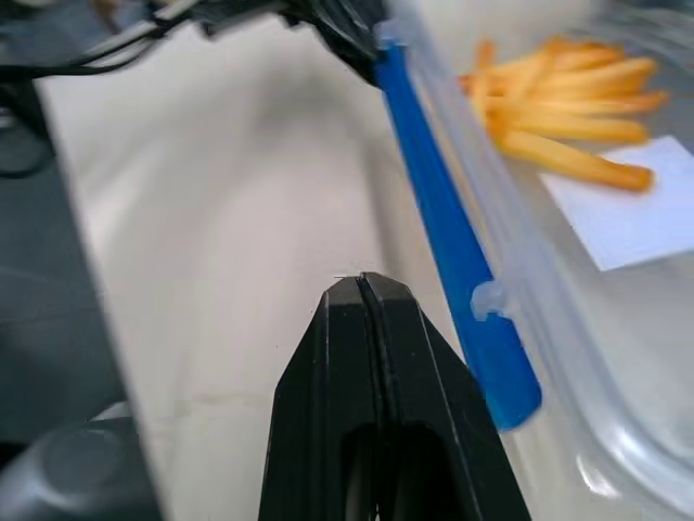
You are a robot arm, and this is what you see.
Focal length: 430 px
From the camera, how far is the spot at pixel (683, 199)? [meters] 0.164m.
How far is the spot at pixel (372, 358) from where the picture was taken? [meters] 0.066m.
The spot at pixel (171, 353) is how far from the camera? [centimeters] 20.3cm.
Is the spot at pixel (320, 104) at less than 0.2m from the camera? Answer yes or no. No.
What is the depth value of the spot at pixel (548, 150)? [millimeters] 182mm.
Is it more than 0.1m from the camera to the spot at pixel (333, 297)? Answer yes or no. No.
